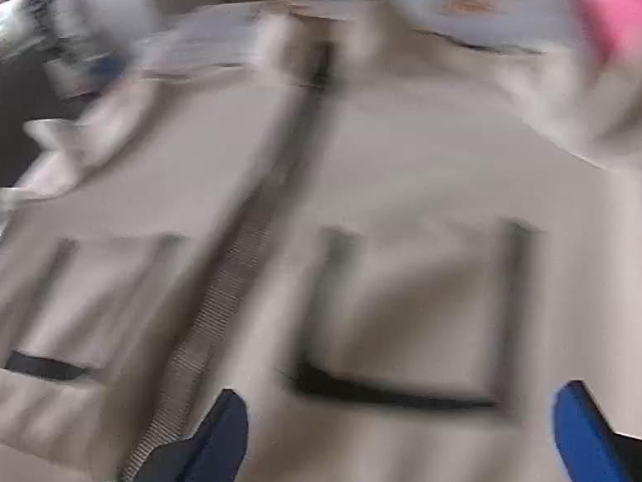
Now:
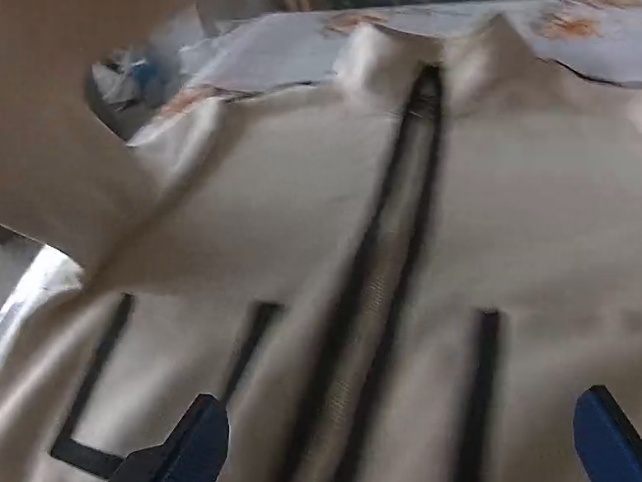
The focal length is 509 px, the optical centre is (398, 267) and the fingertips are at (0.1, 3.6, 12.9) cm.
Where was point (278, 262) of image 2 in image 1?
[185, 204]
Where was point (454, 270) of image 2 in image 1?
[326, 203]
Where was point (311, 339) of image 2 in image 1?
[202, 260]
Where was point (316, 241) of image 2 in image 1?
[218, 187]
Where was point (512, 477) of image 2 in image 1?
[348, 356]
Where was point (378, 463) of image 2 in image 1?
[241, 347]
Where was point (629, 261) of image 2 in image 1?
[474, 189]
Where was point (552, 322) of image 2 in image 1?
[398, 239]
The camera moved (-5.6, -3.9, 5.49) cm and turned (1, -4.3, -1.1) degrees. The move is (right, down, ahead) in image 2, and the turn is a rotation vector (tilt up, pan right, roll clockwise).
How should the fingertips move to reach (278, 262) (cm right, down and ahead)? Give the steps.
Same point in image 1: (185, 204)
Lens distortion: too large to triangulate
Estimated depth ~ 30.3 cm
Right of the camera ~ -7.3 cm
Down from the camera ~ -0.3 cm
From the fingertips = (right, down, depth) - fingertips = (-7.3, -0.3, 30.3) - (0.1, 3.6, 12.9) = (-7.4, -3.9, 17.4) cm
Between the fingers? no
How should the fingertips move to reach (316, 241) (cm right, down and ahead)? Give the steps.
Same point in image 1: (218, 187)
Lens distortion: too large to triangulate
Estimated depth ~ 31.0 cm
Right of the camera = (x - centre x) * depth / focal length = (316 - 398) * 31.0 / 509 = -5.0 cm
Down from the camera = (y - centre y) * depth / focal length = (241 - 267) * 31.0 / 509 = -1.6 cm
From the fingertips = (right, down, depth) - fingertips = (-5.0, -1.6, 31.0) - (0.1, 3.6, 12.9) = (-5.1, -5.2, 18.1) cm
Between the fingers? no
